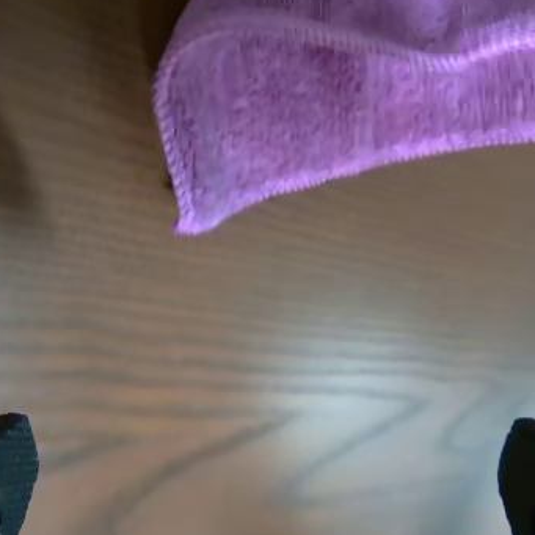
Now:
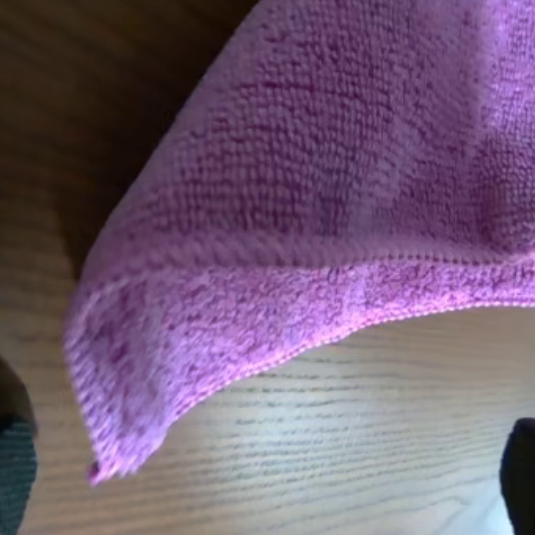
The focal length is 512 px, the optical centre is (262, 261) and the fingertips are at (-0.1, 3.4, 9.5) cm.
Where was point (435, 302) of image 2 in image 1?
[435, 144]
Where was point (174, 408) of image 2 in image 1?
[228, 204]
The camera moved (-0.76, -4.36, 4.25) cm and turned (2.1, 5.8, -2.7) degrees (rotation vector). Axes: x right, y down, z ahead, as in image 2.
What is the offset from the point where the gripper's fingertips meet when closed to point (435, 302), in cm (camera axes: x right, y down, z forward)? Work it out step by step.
In image 1: (435, 144)
Lens distortion: small
Without the rotation = (435, 144) rotated by (-2.1, -5.8, 2.7) degrees = (383, 173)
Parallax in y = 173 - 302 = -129 px
Pixels from centre = 173 - 261 = -88 px
Depth = (focal length * move down - pixels from centre * move ahead) / parallax = (512 * (-4.36) - (-88) * 4.25) / (-129) = (-2232.32 - (-374)) / (-129) = -1858.32 / (-129) = 14.4 cm
Right of the camera = (x - centre x) * depth / focal length = (435 - 262) * 14.4 / 512 = 4.9 cm
Down from the camera = (y - centre y) * depth / focal length = (302 - 261) * 14.4 / 512 = 1.2 cm
From the fingertips = (right, down, depth) - fingertips = (4.9, 1.2, 14.4) - (-0.1, 3.4, 9.5) = (5.0, -2.2, 4.9) cm
Would closing now pinch that exact spot? no
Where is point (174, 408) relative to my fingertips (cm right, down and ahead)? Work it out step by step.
In image 1: (228, 204)
Lens distortion: small
Without the rotation = (228, 204) rotated by (-2.1, -5.8, 2.7) degrees = (178, 220)
Parallax in y = 220 - 408 = -188 px
Pixels from centre = 220 - 261 = -41 px
Depth = (focal length * move down - pixels from centre * move ahead) / parallax = (512 * (-4.36) - (-41) * 4.25) / (-188) = (-2232.32 - (-174.25)) / (-188) = -2058.07 / (-188) = 10.9 cm
Right of the camera = (x - centre x) * depth / focal length = (174 - 262) * 10.9 / 512 = -1.9 cm
Down from the camera = (y - centre y) * depth / focal length = (408 - 261) * 10.9 / 512 = 3.1 cm
From the fingertips = (right, down, depth) - fingertips = (-1.9, 3.1, 10.9) - (-0.1, 3.4, 9.5) = (-1.8, -0.3, 1.4) cm
Would closing now pinch that exact spot? maybe
